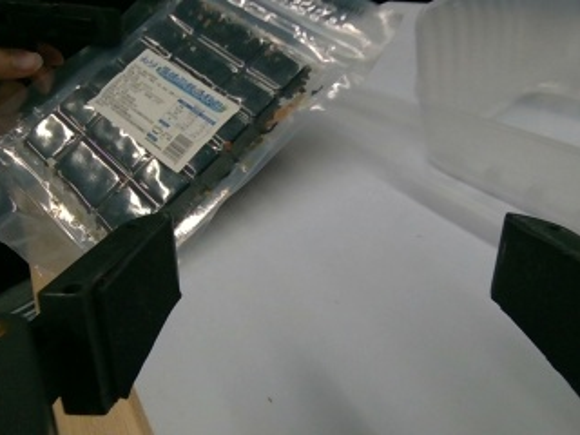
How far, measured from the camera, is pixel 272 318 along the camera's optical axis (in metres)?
0.197

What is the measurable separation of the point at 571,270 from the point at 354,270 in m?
0.134

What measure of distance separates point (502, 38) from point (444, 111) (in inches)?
3.71

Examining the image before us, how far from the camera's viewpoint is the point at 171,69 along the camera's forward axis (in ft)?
0.898

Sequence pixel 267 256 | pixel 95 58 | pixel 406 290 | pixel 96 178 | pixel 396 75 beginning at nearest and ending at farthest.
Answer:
pixel 406 290 → pixel 267 256 → pixel 96 178 → pixel 95 58 → pixel 396 75

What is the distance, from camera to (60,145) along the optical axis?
0.269 m

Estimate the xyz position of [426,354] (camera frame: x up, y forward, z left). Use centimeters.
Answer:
(-5.8, 16.5, -5.8)

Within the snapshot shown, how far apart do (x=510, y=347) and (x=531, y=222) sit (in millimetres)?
92

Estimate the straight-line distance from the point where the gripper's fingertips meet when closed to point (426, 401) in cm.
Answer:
8.6

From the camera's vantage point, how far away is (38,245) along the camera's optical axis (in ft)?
0.862

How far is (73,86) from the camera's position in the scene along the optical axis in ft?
0.937

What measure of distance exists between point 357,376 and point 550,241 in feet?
0.351

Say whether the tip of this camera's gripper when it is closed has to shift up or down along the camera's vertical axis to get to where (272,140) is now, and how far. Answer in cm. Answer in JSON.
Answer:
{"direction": "up", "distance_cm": 5.9}

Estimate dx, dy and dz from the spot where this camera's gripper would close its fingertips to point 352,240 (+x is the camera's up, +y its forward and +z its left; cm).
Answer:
(-0.4, 11.1, -2.4)

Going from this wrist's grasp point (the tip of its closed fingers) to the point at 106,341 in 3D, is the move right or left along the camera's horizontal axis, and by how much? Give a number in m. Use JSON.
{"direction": "left", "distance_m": 0.044}

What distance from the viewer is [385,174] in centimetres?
26.0

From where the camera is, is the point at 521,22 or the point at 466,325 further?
the point at 521,22

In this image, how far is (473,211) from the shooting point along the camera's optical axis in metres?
0.218

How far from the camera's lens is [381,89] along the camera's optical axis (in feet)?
1.156

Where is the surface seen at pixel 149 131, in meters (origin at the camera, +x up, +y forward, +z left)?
(0.057, 0.260, 0.092)

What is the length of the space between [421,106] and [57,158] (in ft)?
0.781

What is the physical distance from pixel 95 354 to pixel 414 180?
218mm

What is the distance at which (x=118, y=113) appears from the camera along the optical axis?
26.9 cm

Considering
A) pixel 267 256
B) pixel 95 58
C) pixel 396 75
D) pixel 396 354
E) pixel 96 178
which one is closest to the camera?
pixel 396 354

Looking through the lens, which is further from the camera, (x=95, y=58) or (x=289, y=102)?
(x=95, y=58)

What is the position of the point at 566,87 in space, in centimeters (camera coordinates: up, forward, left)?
(9.3, 27.6, -19.9)

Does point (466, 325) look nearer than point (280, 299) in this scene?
Yes
